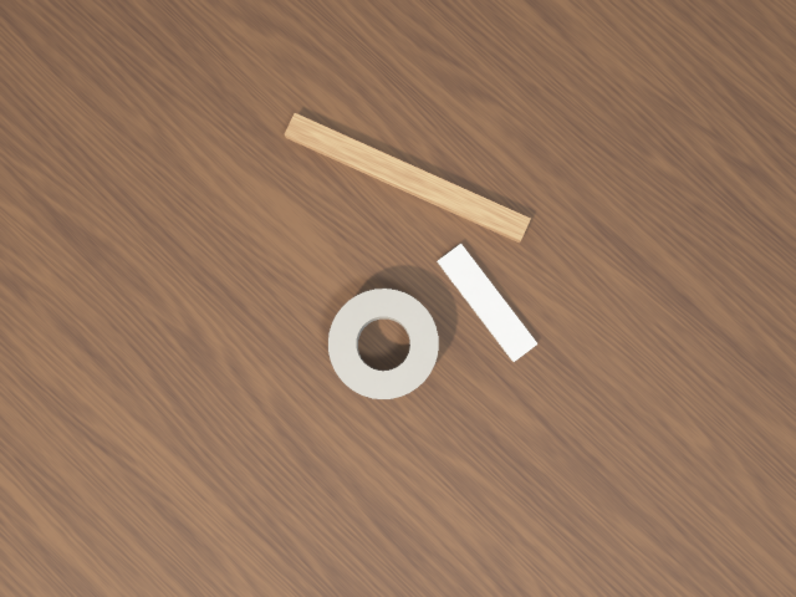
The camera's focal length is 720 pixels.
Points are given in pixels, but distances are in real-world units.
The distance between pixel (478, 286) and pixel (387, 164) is 9 cm.
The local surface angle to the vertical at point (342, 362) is 90°.
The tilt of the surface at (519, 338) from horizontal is 0°.
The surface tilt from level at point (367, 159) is 0°.
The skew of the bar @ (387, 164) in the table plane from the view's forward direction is 64°.
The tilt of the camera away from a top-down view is 6°.
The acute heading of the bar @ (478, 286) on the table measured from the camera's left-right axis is 53°.
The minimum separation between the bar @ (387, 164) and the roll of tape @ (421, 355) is 6 cm.
